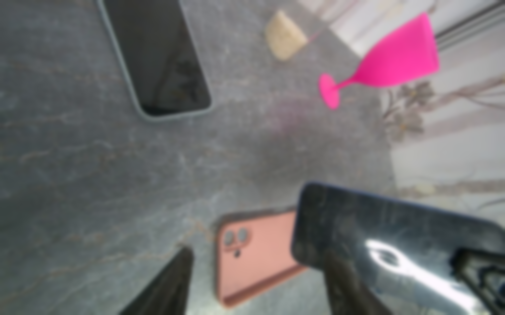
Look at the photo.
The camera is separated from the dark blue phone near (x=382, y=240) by 143 mm.
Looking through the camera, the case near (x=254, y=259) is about 205 mm away.
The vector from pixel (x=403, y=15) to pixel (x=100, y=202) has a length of 743 mm.
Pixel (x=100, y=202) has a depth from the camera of 134 mm.
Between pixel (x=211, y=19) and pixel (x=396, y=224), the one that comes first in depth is pixel (x=396, y=224).
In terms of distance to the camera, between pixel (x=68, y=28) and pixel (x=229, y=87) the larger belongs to pixel (x=229, y=87).
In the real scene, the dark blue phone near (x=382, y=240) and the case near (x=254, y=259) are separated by 132 mm, point to point.
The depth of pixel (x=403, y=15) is 486 mm.
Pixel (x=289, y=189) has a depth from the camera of 262 mm.
